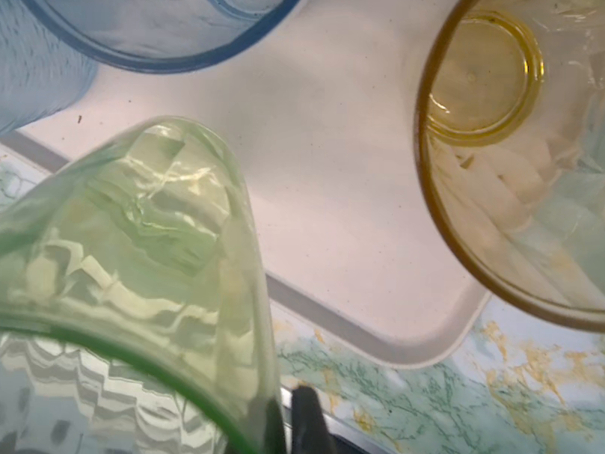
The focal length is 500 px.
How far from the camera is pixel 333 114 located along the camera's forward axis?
0.802ft

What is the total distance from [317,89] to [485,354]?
15.5 centimetres

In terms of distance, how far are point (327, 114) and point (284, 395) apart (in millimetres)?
148

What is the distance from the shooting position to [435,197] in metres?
0.12

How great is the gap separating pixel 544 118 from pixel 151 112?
190 millimetres

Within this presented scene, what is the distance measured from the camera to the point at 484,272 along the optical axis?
119mm

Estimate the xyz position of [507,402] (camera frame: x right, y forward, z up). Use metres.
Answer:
(0.105, 0.291, -0.082)

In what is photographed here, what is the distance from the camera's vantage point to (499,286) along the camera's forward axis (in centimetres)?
11.8

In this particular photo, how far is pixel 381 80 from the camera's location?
0.778 feet

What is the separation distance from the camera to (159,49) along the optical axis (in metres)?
0.11

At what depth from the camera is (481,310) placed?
269 mm

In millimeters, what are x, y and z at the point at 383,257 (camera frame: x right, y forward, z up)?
(41, 266, -12)

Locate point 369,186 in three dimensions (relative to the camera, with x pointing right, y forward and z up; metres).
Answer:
(0.034, 0.255, 0.021)

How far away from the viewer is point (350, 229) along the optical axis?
0.863 ft

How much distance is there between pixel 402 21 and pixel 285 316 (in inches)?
6.16

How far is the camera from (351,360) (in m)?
0.29
